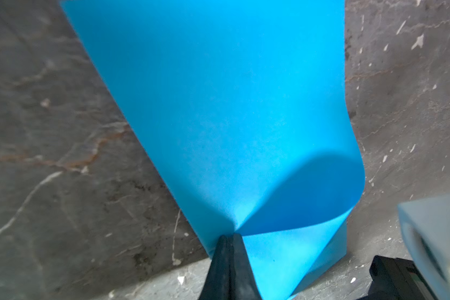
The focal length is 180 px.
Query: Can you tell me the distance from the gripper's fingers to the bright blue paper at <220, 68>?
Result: 82 mm
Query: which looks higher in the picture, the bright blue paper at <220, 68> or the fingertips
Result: the bright blue paper at <220, 68>
